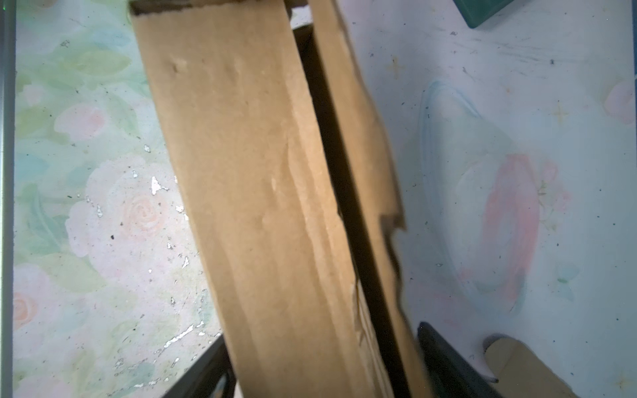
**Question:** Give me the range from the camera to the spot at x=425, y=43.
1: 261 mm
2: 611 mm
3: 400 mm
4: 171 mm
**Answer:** 1

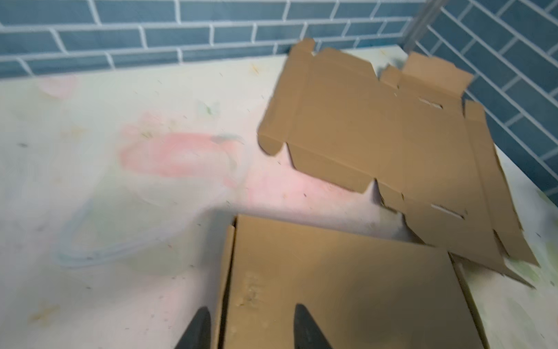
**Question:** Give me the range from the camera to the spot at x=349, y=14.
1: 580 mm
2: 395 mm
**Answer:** 1

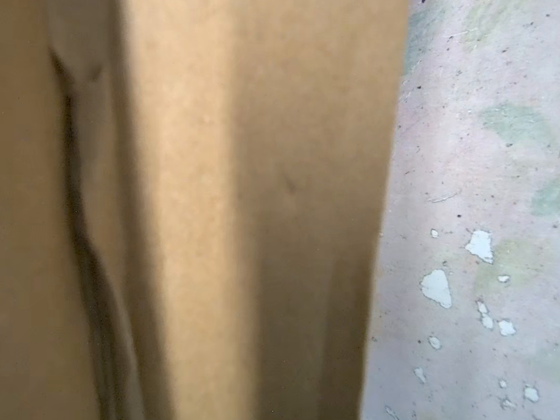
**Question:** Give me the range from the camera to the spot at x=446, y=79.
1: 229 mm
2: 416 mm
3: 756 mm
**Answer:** 1

